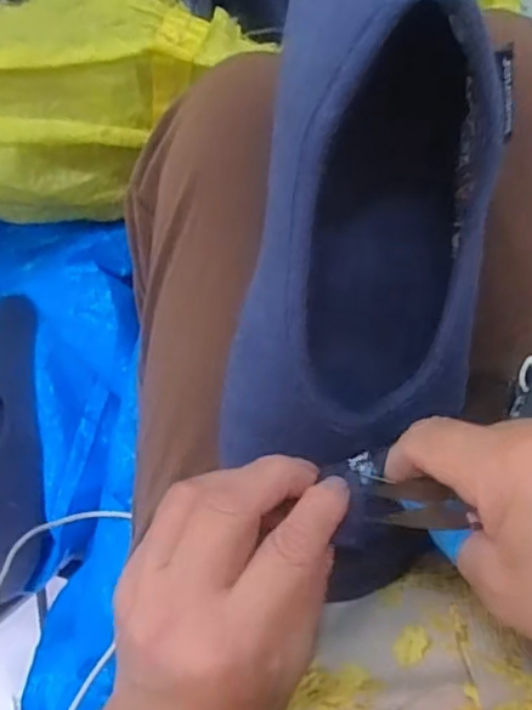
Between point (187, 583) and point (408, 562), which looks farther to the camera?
point (408, 562)

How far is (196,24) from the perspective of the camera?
45.6cm

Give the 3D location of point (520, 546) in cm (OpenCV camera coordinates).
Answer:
(7.8, 5.8, 19.5)

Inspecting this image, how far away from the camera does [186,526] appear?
231mm

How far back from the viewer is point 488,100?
0.726 feet

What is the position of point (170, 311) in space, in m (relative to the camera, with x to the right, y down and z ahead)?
(-0.043, -0.019, 0.320)

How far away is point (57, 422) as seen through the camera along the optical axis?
56.2 centimetres

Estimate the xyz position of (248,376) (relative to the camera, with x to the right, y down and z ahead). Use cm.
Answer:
(-0.7, 0.9, 27.0)

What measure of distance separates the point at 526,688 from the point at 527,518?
0.075 m

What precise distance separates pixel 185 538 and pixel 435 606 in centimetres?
10.9

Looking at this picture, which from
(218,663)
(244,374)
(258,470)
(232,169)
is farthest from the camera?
(232,169)

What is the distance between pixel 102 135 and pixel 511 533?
415mm

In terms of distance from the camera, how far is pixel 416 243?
0.277 metres

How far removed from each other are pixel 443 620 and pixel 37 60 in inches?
17.02

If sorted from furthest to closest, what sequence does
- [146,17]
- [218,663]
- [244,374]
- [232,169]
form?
[146,17], [232,169], [244,374], [218,663]

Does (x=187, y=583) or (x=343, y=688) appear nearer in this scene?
(x=187, y=583)

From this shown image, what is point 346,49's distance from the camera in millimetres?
215

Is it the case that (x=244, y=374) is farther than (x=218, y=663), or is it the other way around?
(x=244, y=374)

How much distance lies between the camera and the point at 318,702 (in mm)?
247

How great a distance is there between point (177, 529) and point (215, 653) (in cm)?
4.4

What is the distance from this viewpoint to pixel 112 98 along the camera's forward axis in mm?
490

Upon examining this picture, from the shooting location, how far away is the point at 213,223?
0.304 metres

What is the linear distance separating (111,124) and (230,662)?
40.2 cm
